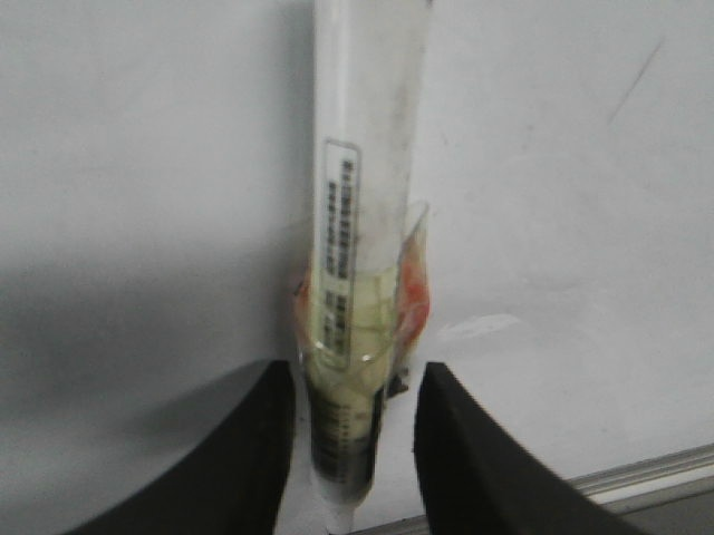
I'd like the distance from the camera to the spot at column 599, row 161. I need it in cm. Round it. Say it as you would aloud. Twelve centimetres
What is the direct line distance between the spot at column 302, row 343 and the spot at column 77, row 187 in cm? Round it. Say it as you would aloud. Five centimetres
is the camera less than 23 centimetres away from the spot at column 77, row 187 Yes
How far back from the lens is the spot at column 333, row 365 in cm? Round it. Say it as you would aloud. Ten centimetres
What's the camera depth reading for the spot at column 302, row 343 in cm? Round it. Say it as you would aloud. Ten centimetres
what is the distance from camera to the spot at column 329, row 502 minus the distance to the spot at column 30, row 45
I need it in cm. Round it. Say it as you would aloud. Three centimetres
